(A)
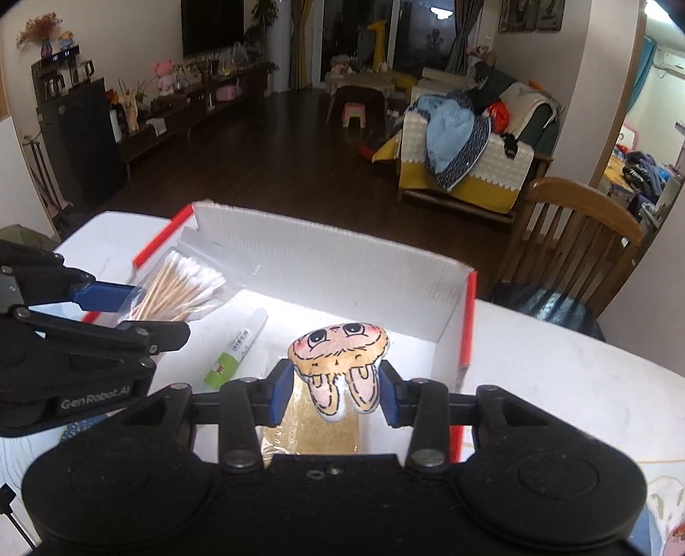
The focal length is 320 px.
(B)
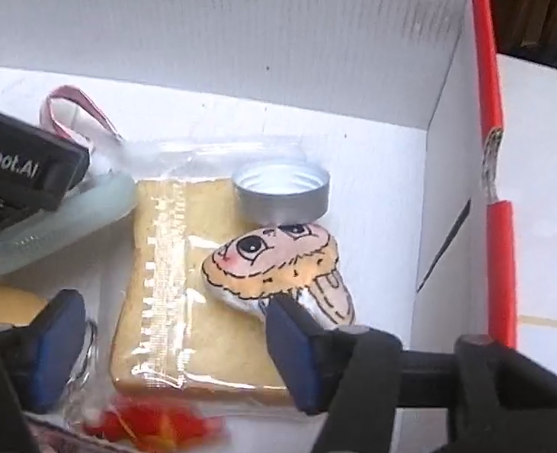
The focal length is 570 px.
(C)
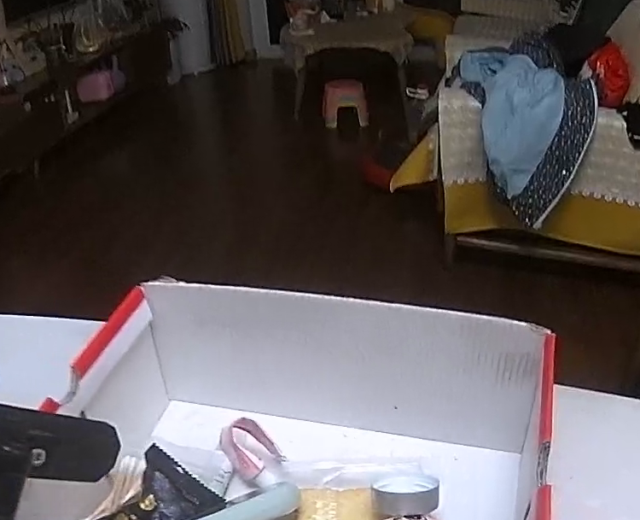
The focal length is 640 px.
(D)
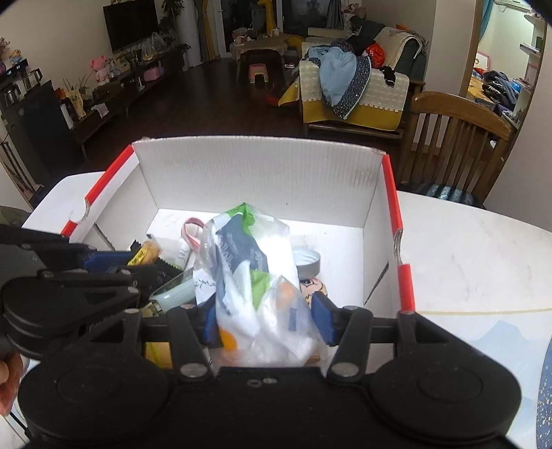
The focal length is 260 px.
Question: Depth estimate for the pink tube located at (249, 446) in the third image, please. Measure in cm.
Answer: 42 cm

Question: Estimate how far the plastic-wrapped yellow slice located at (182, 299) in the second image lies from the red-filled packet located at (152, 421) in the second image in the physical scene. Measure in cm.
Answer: 5 cm

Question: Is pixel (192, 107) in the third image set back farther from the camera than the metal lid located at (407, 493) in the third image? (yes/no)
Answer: Yes

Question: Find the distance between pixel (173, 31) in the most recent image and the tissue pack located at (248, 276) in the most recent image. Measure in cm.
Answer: 456 cm

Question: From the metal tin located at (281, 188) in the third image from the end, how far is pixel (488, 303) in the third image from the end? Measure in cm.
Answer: 10 cm

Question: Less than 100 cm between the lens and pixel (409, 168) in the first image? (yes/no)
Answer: No

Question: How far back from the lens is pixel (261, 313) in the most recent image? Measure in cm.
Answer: 12 cm

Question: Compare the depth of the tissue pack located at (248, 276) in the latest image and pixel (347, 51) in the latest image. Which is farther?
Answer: Pixel (347, 51) in the latest image

